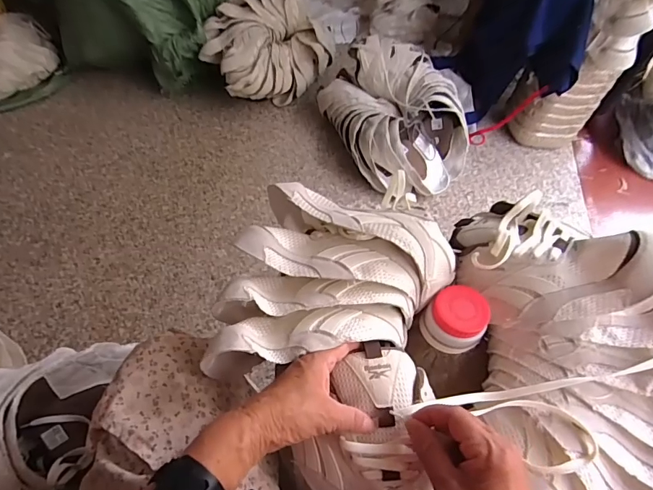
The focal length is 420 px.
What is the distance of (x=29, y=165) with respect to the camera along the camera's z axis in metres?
1.058

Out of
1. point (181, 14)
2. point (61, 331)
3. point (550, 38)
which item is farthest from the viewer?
point (181, 14)

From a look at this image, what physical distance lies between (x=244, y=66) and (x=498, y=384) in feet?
3.462

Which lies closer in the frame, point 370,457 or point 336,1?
point 370,457

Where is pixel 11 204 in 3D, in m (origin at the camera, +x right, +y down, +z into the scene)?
(-0.772, -0.100, 0.974)

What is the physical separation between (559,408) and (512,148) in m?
1.035

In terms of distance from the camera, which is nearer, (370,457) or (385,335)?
(370,457)

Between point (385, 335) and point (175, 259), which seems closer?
point (385, 335)

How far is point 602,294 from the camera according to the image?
16.79 inches

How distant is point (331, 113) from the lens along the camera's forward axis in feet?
3.911

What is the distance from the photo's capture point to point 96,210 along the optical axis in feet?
3.287

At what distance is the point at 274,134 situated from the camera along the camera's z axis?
1233mm

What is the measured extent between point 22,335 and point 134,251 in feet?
0.928

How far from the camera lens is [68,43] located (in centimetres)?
121.0

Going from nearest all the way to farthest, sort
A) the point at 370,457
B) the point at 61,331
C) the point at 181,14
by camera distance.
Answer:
the point at 370,457
the point at 61,331
the point at 181,14

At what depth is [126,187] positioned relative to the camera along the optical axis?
1.051 meters

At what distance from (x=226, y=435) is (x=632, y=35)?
1.162 m

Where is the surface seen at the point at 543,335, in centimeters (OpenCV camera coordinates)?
(21.4, 9.2, 43.2)

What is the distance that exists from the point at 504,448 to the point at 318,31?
126.6 cm

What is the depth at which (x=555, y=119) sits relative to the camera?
1202 mm

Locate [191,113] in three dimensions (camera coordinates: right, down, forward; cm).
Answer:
(-41.1, -39.1, 125.9)

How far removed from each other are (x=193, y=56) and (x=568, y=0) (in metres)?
0.931

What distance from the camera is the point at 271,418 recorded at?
313 mm
